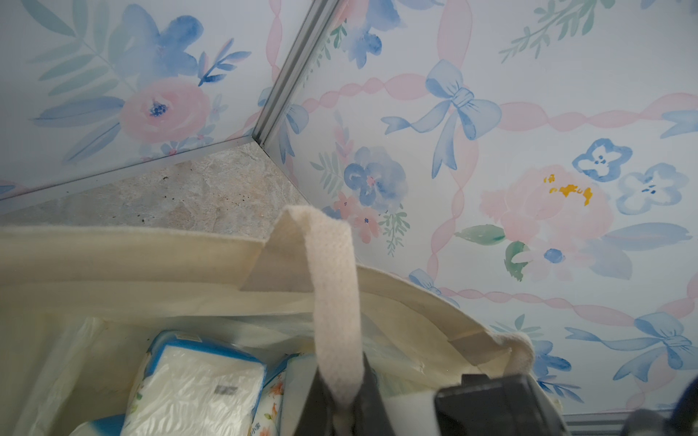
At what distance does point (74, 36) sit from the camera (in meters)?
0.24

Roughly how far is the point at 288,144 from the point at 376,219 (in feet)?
0.95

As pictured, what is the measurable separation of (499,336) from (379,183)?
455 mm

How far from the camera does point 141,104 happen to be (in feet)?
1.13

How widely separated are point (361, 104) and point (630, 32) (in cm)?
38.3

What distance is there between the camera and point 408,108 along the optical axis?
1.534ft

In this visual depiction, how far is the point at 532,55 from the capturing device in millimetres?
361

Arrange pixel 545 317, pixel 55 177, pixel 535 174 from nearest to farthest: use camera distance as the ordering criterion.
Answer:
pixel 55 177 < pixel 535 174 < pixel 545 317

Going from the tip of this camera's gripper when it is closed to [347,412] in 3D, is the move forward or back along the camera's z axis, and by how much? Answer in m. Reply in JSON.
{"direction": "back", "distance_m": 0.026}

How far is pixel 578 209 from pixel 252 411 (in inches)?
21.30

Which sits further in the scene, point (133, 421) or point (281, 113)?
point (281, 113)

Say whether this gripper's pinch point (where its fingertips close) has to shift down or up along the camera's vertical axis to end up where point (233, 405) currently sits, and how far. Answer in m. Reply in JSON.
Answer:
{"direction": "down", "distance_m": 0.086}

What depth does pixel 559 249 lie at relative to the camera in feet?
1.47

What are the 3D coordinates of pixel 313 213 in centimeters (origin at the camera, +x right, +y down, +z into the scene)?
(-0.9, -0.2, 6.9)

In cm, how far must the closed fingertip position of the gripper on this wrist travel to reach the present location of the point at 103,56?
38.9

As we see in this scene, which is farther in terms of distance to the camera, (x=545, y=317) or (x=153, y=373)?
(x=545, y=317)

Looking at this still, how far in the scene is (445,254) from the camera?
557 millimetres

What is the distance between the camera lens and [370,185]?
22.57 inches

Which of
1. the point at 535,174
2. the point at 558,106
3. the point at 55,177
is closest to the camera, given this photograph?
the point at 55,177

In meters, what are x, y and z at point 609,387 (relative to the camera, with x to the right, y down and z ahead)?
(0.566, 0.329, 0.518)

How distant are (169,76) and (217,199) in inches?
7.31

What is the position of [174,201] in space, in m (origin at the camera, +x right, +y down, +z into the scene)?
(-0.277, -0.032, 0.399)

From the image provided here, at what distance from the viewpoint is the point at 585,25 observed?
0.33 meters

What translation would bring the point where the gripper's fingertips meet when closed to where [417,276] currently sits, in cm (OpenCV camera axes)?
(18.6, 7.9, 52.2)

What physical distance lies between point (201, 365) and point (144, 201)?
30.2 centimetres

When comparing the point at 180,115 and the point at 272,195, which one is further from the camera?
the point at 272,195

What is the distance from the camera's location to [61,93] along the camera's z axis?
0.27 meters
